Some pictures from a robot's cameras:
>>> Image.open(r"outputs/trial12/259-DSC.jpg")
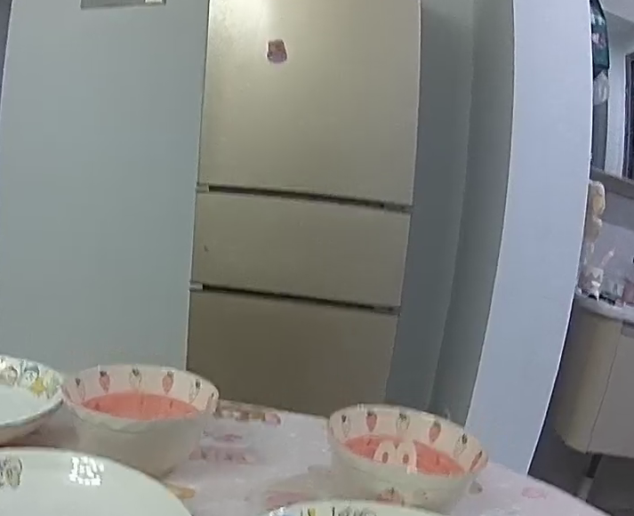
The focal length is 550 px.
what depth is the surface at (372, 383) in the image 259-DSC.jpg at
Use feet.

approx. 4.4 feet

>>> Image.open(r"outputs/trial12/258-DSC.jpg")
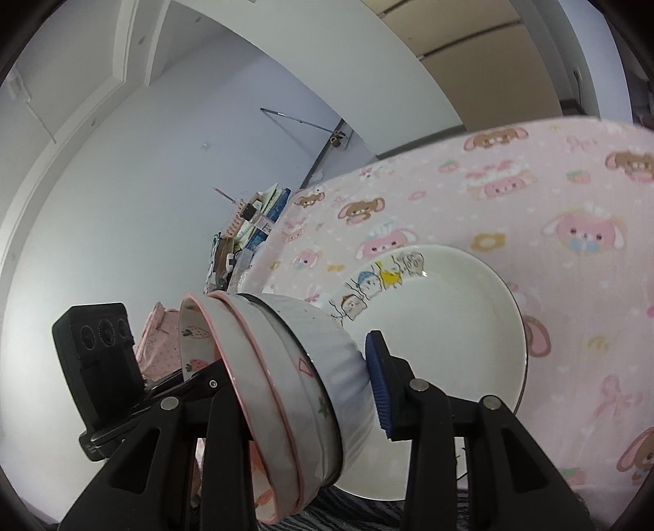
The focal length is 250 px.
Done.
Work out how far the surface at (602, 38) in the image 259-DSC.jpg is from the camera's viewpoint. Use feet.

approx. 4.7 feet

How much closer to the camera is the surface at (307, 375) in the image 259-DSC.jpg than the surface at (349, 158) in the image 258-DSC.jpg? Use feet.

3.8 feet

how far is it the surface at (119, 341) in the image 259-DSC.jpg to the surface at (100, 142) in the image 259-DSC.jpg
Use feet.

approx. 2.4 feet

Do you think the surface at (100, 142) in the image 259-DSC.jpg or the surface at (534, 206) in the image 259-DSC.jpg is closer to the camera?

the surface at (534, 206) in the image 259-DSC.jpg

